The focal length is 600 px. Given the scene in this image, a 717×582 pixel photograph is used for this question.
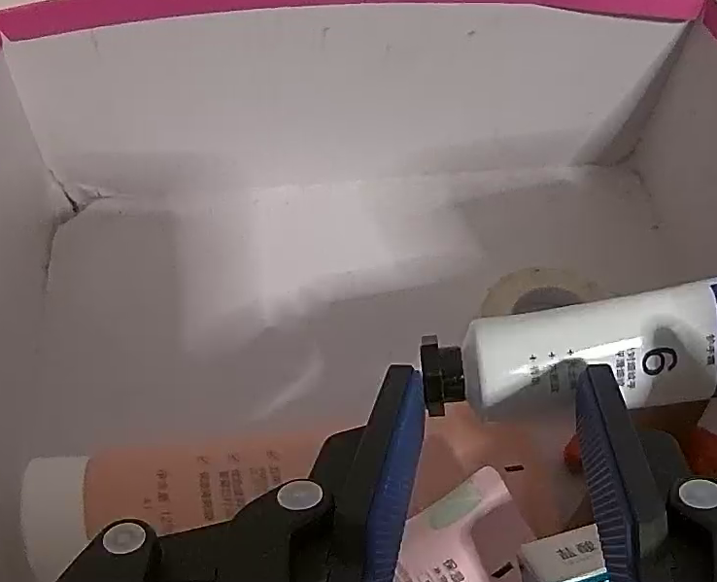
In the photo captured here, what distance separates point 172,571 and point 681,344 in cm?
11.3

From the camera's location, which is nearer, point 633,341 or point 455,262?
point 633,341

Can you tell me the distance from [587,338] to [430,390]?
3.6 centimetres

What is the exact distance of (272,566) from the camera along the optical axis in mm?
72

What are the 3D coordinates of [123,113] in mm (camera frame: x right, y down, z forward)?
(-97, -67, 221)

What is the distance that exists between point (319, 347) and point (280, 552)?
5.94 inches

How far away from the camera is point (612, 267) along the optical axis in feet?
0.803

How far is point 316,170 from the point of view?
261 mm

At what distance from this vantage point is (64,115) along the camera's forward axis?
217 millimetres

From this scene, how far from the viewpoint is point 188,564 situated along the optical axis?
7.6 centimetres

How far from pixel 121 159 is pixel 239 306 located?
0.272ft

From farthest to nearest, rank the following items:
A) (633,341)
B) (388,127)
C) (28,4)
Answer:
(388,127)
(28,4)
(633,341)

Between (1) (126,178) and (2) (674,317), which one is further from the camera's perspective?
(1) (126,178)

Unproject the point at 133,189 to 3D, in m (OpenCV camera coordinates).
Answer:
(-0.104, -0.042, 0.257)

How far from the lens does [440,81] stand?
8.98 inches

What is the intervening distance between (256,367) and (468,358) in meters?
0.112

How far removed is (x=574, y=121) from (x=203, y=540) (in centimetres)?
24.0

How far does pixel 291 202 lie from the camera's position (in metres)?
0.263

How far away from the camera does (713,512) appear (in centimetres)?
6.7

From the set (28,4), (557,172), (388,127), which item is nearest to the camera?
(28,4)

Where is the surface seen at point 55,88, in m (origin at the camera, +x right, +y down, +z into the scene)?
(-0.124, -0.073, 0.206)

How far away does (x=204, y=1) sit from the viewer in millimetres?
188
